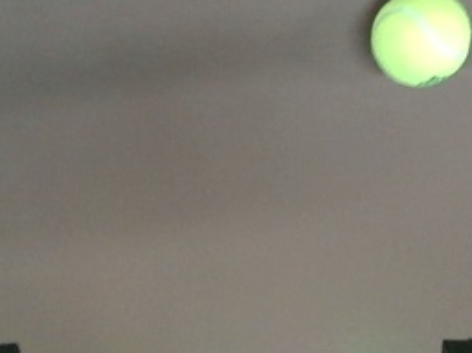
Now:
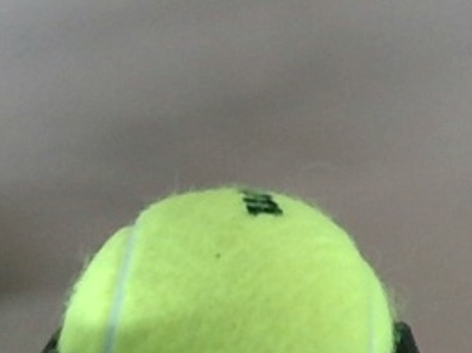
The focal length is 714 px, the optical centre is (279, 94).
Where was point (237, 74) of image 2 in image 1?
out of view
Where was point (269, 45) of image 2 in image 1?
out of view
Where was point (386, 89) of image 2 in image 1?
out of view
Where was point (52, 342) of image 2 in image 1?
on the gripper
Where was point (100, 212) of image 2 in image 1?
out of view
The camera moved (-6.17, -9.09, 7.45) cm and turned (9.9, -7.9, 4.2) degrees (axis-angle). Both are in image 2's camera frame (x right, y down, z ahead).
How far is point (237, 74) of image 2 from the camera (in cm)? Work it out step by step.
Same point in image 1: out of view, so can't triangulate
Depth: about 43.4 cm
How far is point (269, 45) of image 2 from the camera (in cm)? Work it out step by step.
Same point in image 1: out of view, so can't triangulate
Depth: about 42.7 cm
